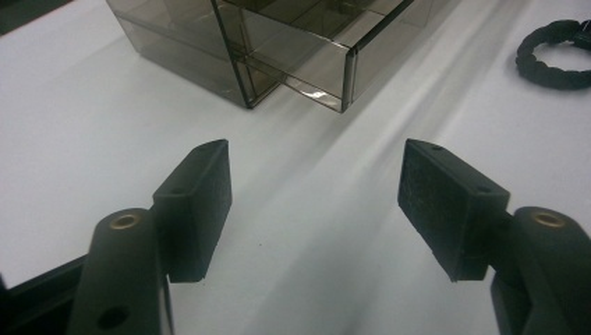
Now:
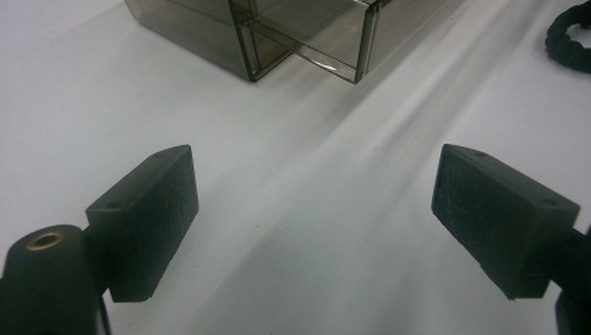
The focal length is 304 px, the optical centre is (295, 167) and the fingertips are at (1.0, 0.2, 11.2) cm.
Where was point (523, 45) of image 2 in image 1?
[496, 63]
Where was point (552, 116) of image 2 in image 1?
[523, 131]
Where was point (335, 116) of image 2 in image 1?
[326, 139]
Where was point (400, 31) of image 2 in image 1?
[381, 62]
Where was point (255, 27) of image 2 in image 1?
[250, 62]
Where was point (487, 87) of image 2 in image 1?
[464, 105]
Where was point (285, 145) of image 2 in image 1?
[281, 168]
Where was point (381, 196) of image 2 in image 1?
[370, 211]
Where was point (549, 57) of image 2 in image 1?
[520, 75]
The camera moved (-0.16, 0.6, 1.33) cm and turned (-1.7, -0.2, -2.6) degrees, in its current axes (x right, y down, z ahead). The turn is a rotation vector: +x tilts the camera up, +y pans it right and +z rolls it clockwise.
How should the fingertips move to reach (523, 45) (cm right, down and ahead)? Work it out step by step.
Match in image 1: (496, 63)
Lens distortion: small
Without the rotation = (496, 63) rotated by (1.7, 0.2, 2.6) degrees = (504, 62)
Shift in x = 504 - 523 = -19 px
Pixels from centre = 504 - 295 = 209 px
Depth = (focal length * move right - pixels from centre * move ahead) / shift = (304 * (-0.16) - 209 * 1.33) / (-19) = (-48.64 - 277.97) / (-19) = -326.61 / (-19) = 17.2 cm
Right of the camera ~ 13.1 cm
Down from the camera ~ -7.0 cm
From the fingertips = (right, down, depth) - fingertips = (13.1, -7.0, 17.2) - (1.0, 0.2, 11.2) = (12.1, -7.2, 6.0) cm
Between the fingers? no
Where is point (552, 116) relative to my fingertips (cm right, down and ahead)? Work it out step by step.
Match in image 1: (523, 131)
Lens distortion: small
Without the rotation = (523, 131) rotated by (1.7, 0.2, 2.6) degrees = (527, 132)
Shift in x = 527 - 552 = -25 px
Pixels from centre = 527 - 295 = 232 px
Depth = (focal length * move right - pixels from centre * move ahead) / shift = (304 * (-0.16) - 232 * 1.33) / (-25) = (-48.64 - 308.56) / (-25) = -357.2 / (-25) = 14.3 cm
Right of the camera ~ 12.3 cm
Down from the camera ~ -2.4 cm
From the fingertips = (right, down, depth) - fingertips = (12.3, -2.4, 14.3) - (1.0, 0.2, 11.2) = (11.3, -2.6, 3.1) cm
Between the fingers? no
